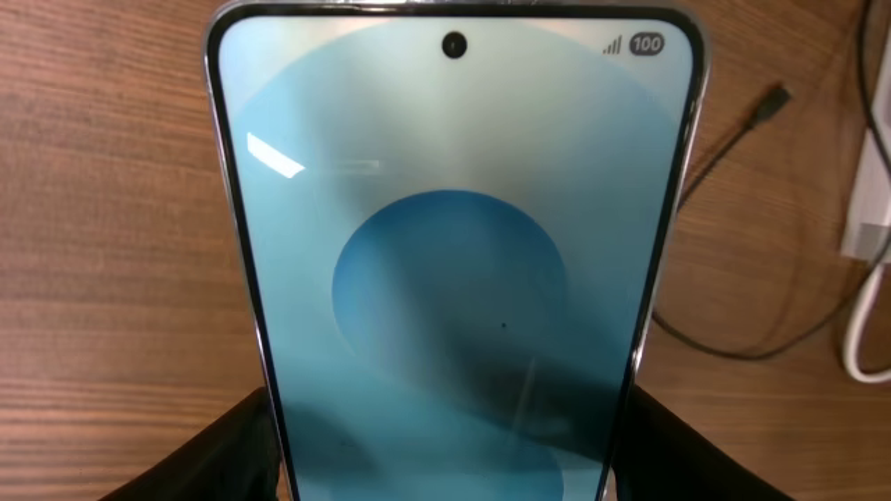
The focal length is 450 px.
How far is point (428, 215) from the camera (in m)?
0.075
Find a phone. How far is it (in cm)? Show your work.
Location: (455, 137)
Opposite edges: (241, 250), (660, 253)
Apparent span = √((660 - 241)² + (253 - 250)²) = 419 px
Real span ≈ 7.2 cm
Depth = focal length · real span / apparent span = 450 · 7.2 / 419 = 7.7 cm
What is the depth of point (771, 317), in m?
0.352
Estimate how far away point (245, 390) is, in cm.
22.7
